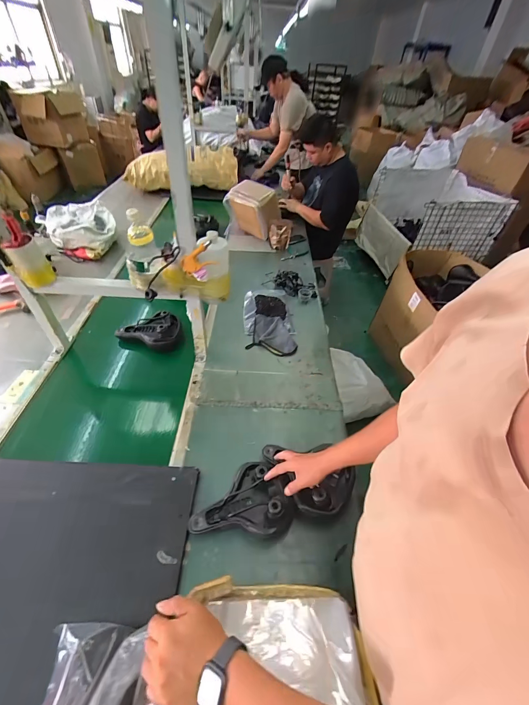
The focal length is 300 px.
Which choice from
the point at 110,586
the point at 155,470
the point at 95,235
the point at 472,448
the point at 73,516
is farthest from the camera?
the point at 95,235

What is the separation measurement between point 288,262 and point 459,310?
4.564ft

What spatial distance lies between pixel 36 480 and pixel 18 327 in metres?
0.707

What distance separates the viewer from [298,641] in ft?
1.913

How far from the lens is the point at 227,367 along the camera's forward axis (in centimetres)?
110.3

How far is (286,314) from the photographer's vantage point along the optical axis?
1351 millimetres

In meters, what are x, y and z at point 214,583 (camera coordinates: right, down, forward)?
(-0.083, 0.383, 0.495)

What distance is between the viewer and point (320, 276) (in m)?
2.655

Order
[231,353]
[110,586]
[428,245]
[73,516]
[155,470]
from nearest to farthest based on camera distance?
1. [110,586]
2. [73,516]
3. [155,470]
4. [231,353]
5. [428,245]

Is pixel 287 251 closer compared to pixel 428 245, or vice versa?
pixel 287 251

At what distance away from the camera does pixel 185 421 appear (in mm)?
952

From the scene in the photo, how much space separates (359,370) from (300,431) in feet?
2.974

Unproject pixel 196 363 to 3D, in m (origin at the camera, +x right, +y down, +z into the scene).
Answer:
(-0.255, 0.040, 1.117)

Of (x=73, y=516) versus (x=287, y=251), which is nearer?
(x=73, y=516)

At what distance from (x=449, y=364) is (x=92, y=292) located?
990 mm

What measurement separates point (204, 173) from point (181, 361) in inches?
64.13

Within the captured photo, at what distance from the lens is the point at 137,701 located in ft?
1.483

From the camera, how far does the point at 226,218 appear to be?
2269 millimetres

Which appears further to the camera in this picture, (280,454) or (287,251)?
(287,251)

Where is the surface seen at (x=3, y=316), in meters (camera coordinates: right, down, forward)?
(-1.071, -0.148, 1.227)

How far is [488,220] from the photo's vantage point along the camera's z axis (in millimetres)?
2245

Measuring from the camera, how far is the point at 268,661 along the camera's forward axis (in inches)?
22.12

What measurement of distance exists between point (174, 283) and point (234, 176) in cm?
175.5
